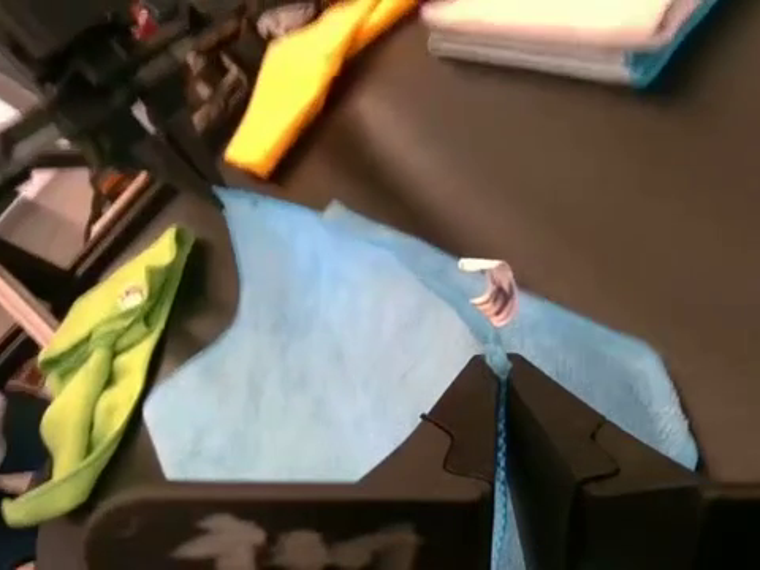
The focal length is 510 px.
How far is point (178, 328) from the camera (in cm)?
41.5
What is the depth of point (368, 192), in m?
0.351
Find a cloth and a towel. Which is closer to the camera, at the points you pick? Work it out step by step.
Cloth: at (97, 355), depth: about 42.2 cm
Towel: at (610, 41), depth: about 24.7 cm
Depths: 24.7 < 42.2
Closer to the camera: towel
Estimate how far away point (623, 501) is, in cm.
4.8
